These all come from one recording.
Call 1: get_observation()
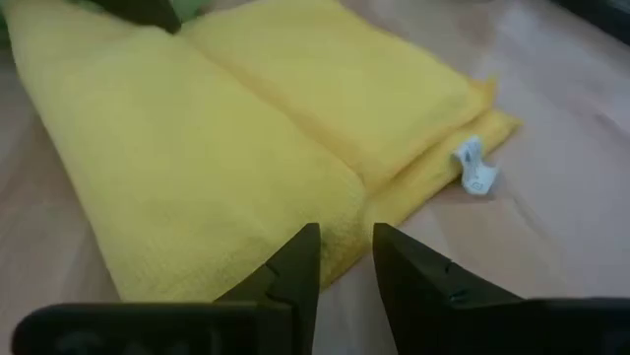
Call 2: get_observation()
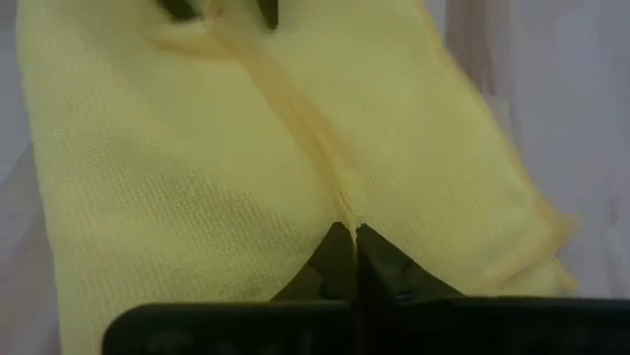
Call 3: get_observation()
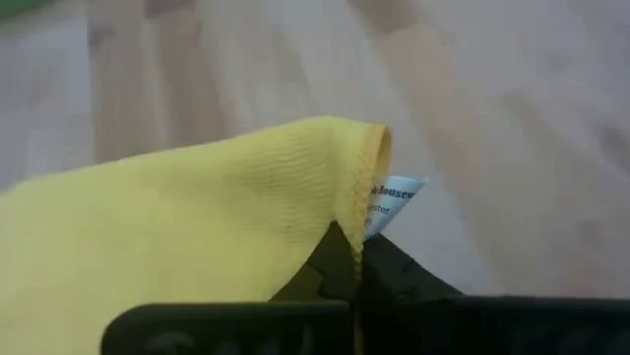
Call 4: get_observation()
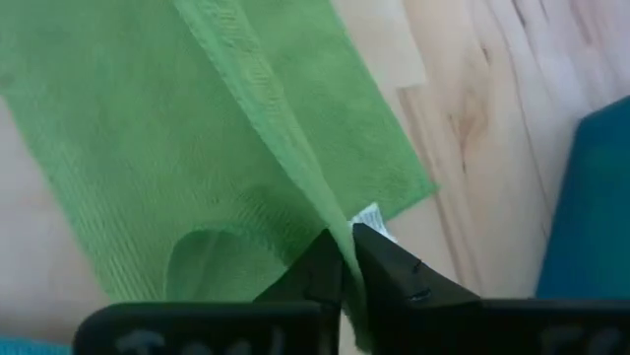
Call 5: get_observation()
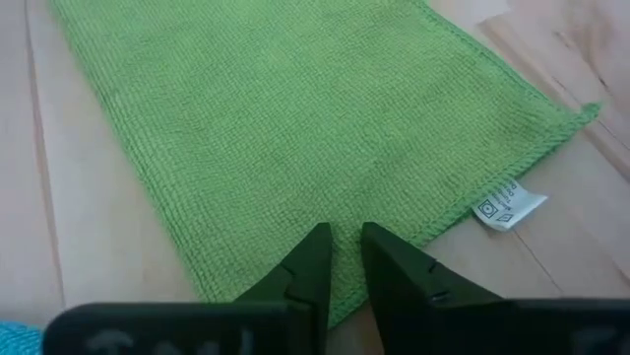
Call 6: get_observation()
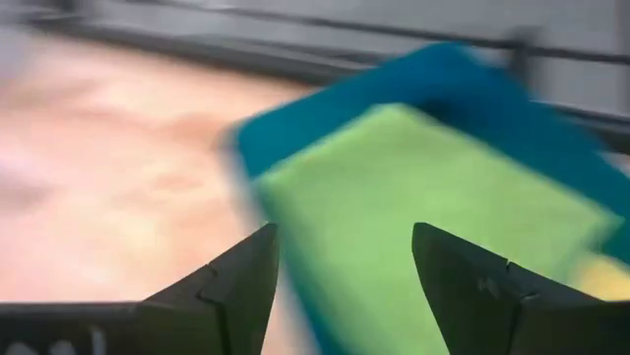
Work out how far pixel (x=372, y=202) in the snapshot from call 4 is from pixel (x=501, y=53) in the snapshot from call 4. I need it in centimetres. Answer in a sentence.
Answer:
Pixel (x=372, y=202) in the snapshot from call 4 and pixel (x=501, y=53) in the snapshot from call 4 sit about 12.4 cm from each other.
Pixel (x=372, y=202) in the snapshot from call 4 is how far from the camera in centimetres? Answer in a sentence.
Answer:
The depth of pixel (x=372, y=202) in the snapshot from call 4 is 15.6 cm.
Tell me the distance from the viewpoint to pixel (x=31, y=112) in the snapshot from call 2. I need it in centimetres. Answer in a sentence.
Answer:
The z-distance from the camera to pixel (x=31, y=112) in the snapshot from call 2 is 12.7 cm.
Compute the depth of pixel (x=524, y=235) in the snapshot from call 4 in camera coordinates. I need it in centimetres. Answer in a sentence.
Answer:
Relative to the camera, pixel (x=524, y=235) in the snapshot from call 4 sits at a depth of 17.4 cm.
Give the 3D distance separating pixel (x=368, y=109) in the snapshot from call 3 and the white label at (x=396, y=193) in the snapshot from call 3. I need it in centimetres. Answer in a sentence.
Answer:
A straight line from pixel (x=368, y=109) in the snapshot from call 3 to the white label at (x=396, y=193) in the snapshot from call 3 would be 8.8 cm long.
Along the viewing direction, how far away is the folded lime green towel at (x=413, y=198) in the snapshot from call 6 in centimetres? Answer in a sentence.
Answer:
The depth of the folded lime green towel at (x=413, y=198) in the snapshot from call 6 is 18.8 cm.
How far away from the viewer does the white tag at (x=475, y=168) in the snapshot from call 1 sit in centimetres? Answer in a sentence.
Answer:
The white tag at (x=475, y=168) in the snapshot from call 1 is at a depth of 14.3 cm.
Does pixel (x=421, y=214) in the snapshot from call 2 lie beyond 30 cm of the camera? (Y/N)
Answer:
N
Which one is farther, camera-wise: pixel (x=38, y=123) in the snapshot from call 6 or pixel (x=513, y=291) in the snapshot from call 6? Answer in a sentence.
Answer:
Depth comparison of pixel (x=38, y=123) in the snapshot from call 6 and pixel (x=513, y=291) in the snapshot from call 6: the farther is pixel (x=38, y=123) in the snapshot from call 6.
